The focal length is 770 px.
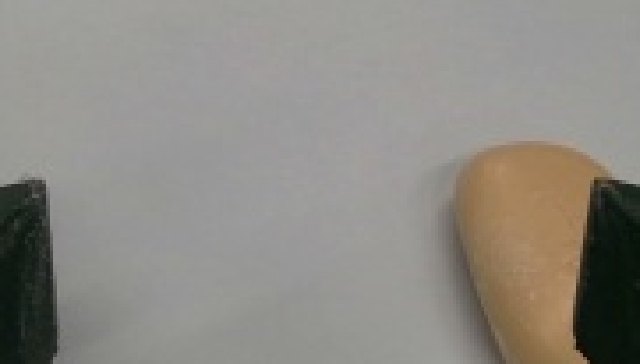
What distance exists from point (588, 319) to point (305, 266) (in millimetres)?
139

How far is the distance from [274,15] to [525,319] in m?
0.163

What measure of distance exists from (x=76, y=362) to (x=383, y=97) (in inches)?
5.82

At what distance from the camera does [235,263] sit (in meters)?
0.230

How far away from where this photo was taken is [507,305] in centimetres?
21.3

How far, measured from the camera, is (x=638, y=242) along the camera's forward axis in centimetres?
9.0

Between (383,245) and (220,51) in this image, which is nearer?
(383,245)

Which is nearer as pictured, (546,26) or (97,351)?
(97,351)

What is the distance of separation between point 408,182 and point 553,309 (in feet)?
0.230

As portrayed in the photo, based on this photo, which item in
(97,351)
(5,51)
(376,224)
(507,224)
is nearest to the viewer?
(97,351)

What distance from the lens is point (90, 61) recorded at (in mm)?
278

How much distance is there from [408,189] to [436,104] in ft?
0.147

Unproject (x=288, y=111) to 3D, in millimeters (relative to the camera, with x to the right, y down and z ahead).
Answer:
(-12, -25, 276)

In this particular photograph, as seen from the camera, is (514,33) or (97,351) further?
(514,33)

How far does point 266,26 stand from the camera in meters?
0.306

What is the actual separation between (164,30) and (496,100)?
5.11 inches

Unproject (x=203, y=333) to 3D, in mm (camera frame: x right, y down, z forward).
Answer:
(-33, 43, 213)

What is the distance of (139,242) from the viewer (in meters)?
0.229

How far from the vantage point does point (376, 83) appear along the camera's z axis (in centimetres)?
29.2

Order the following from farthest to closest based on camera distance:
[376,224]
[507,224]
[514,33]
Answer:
1. [514,33]
2. [376,224]
3. [507,224]

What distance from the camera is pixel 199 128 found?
10.37 inches

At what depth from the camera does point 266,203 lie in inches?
9.72

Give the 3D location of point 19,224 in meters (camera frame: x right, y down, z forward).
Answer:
(-0.034, 0.005, 0.083)
